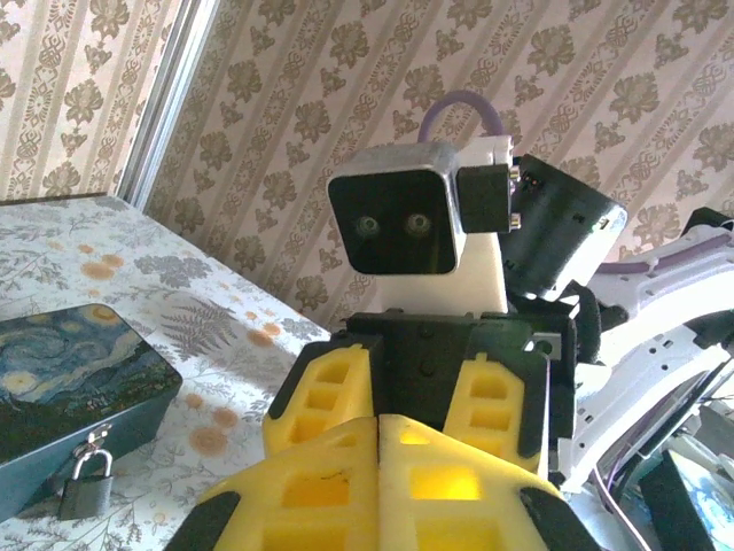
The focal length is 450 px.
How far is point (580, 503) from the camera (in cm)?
67.5
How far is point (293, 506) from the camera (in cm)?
6.5
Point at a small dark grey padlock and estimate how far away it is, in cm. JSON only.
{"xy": [85, 498], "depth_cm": 33.8}
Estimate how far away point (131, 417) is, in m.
0.370
